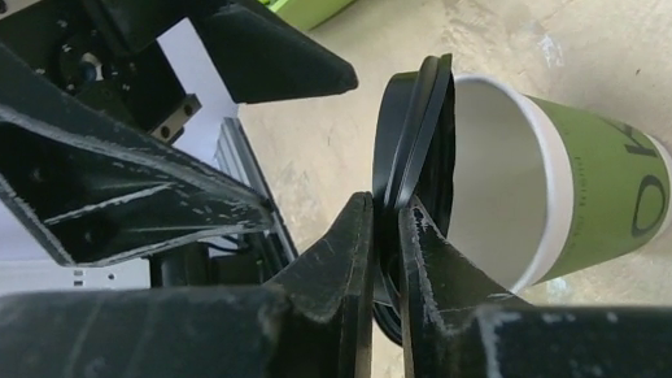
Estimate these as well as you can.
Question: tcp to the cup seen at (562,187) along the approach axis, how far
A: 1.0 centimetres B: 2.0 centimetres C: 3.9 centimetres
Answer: A: 1.0 centimetres

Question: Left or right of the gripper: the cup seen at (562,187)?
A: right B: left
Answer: A: right

